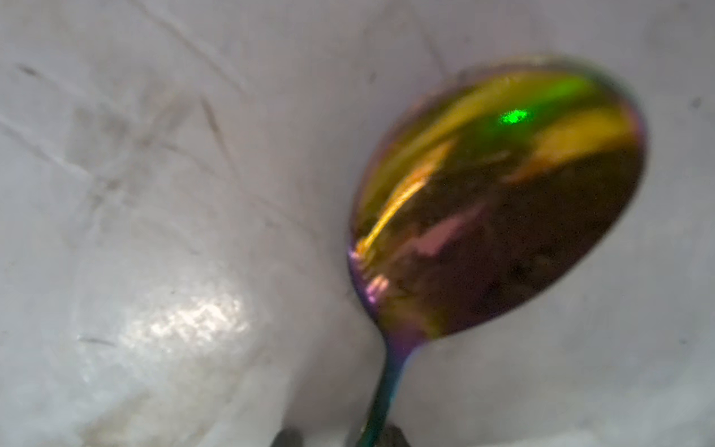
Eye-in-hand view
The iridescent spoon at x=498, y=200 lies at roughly 6.9cm from the camera.
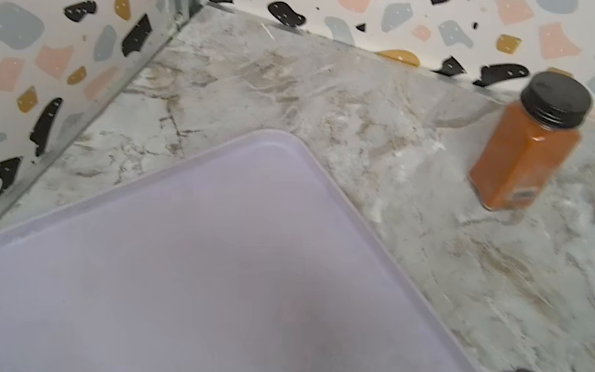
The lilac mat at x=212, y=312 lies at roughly 31.2cm from the camera.
